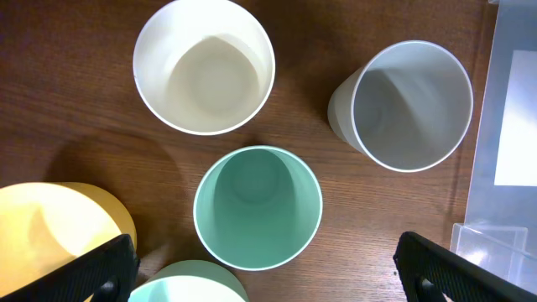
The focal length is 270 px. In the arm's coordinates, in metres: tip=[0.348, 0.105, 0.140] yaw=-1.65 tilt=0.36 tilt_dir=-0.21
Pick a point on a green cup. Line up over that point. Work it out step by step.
Green cup: at (258, 202)
Going straight down, the gripper lands at: (259, 174)
Offset right in the picture ~ -0.001 m
Offset up in the picture ~ -0.026 m
Picture right, in the arm's axes = (cos(yaw), sin(yaw)) = (cos(-1.65), sin(-1.65)) = (-0.079, -0.997)
Picture up, in the arm's axes = (-sin(yaw), cos(yaw)) = (0.997, -0.079)
Move = offset right * picture right + offset up * picture up = -0.001 * (-0.079, -0.997) + (-0.026) * (0.997, -0.079) = (-0.026, 0.003) m
New position = tip + move = (0.348, 0.105) + (-0.026, 0.003) = (0.322, 0.108) m
Length of the move = sqrt((-0.026)**2 + 0.003**2) = 0.026 m
Lined up to begin with (within 0.02 m)? 0.026 >= 0.02, so no
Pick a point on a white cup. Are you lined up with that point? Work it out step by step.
White cup: at (204, 65)
Going straight down, the gripper lands at: (259, 174)
Offset right in the picture ~ -0.047 m
Offset up in the picture ~ 0.092 m
Picture right, in the arm's axes = (cos(yaw), sin(yaw)) = (cos(-1.65), sin(-1.65)) = (-0.079, -0.997)
Picture up, in the arm's axes = (-sin(yaw), cos(yaw)) = (0.997, -0.079)
Move = offset right * picture right + offset up * picture up = -0.047 * (-0.079, -0.997) + 0.092 * (0.997, -0.079) = (0.095, 0.040) m
New position = tip + move = (0.348, 0.105) + (0.095, 0.040) = (0.443, 0.145) m
Length of the move = sqrt(0.095**2 + 0.040**2) = 0.103 m
Lined up (within 0.02 m)? 0.103 >= 0.02, so no
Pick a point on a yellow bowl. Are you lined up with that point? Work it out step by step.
Yellow bowl: at (62, 217)
Going straight down, the gripper lands at: (259, 174)
Offset right in the picture ~ -0.172 m
Offset up in the picture ~ -0.040 m
Picture right, in the arm's axes = (cos(yaw), sin(yaw)) = (cos(-1.65), sin(-1.65)) = (-0.079, -0.997)
Picture up, in the arm's axes = (-sin(yaw), cos(yaw)) = (0.997, -0.079)
Move = offset right * picture right + offset up * picture up = -0.172 * (-0.079, -0.997) + (-0.040) * (0.997, -0.079) = (-0.026, 0.175) m
New position = tip + move = (0.348, 0.105) + (-0.026, 0.175) = (0.322, 0.280) m
Length of the move = sqrt((-0.026)**2 + 0.175**2) = 0.177 m
Lined up (within 0.02 m)? 0.177 >= 0.02, so no
